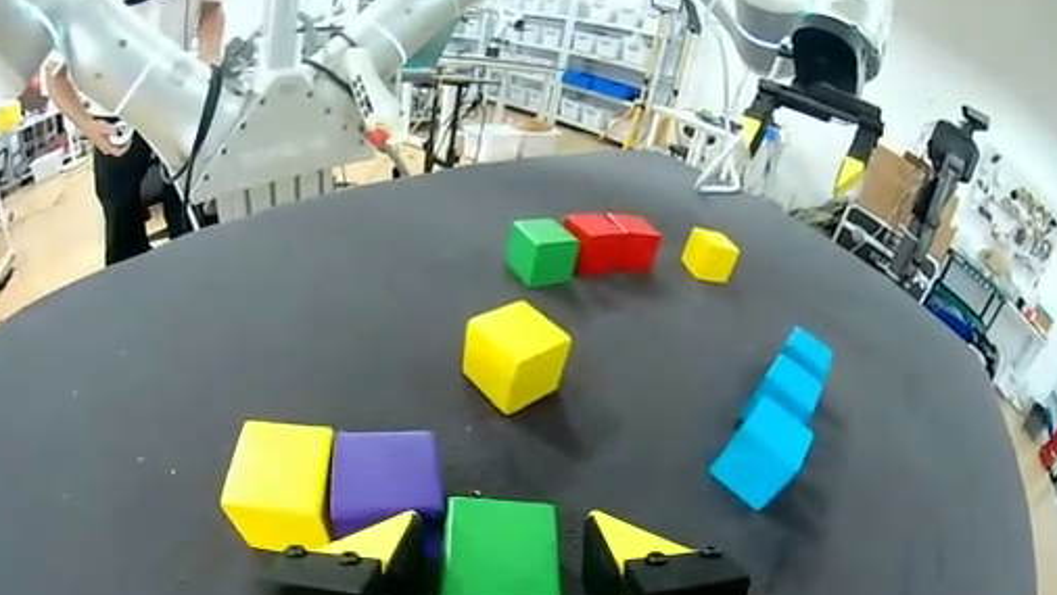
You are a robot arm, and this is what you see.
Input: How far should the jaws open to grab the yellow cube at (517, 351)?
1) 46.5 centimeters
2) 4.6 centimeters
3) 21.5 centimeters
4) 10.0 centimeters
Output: 2)
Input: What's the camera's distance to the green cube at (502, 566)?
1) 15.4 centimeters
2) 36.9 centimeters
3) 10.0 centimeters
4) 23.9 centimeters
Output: 3)
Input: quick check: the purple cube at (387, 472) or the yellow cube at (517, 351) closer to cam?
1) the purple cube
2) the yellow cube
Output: 1)
